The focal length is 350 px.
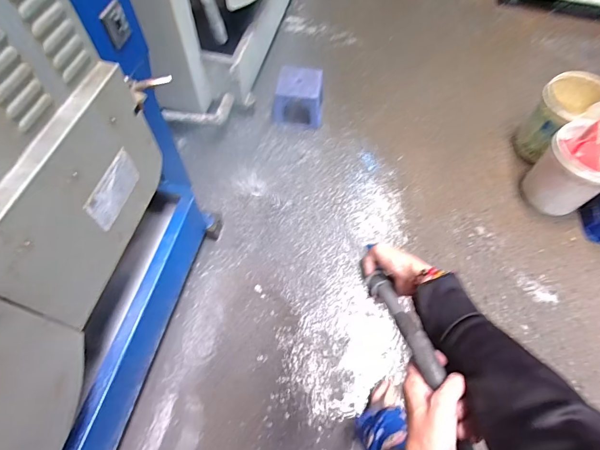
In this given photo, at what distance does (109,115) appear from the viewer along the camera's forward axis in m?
0.862

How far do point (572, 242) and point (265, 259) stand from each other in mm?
1410

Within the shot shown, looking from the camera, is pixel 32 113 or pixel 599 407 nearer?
pixel 32 113

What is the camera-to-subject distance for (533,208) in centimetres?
165.8

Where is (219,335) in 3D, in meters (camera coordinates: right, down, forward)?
(-0.309, 0.426, 1.375)

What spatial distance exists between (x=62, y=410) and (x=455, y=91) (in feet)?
6.862

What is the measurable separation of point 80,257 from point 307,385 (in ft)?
2.782

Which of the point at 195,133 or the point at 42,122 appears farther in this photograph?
the point at 195,133

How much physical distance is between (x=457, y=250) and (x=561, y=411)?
1.352 metres

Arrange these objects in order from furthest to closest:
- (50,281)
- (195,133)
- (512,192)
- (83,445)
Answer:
(195,133)
(512,192)
(83,445)
(50,281)

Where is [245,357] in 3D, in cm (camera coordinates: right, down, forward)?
(-20.1, 49.8, 133.0)

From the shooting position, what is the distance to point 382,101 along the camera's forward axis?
2076 mm

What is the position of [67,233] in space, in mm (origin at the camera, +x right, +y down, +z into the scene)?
(-512, 20, 806)

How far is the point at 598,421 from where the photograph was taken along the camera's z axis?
250 mm

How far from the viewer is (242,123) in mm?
1921

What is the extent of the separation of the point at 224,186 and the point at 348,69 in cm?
107.5

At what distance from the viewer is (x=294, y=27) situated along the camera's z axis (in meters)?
2.392

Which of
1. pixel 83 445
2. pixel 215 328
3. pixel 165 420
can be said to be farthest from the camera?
pixel 215 328

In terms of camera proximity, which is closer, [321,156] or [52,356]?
[52,356]

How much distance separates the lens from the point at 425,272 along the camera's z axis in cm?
43.2

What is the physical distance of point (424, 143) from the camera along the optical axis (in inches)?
77.77

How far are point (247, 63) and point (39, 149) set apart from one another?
49.50 inches

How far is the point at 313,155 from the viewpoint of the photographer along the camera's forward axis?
5.939 feet
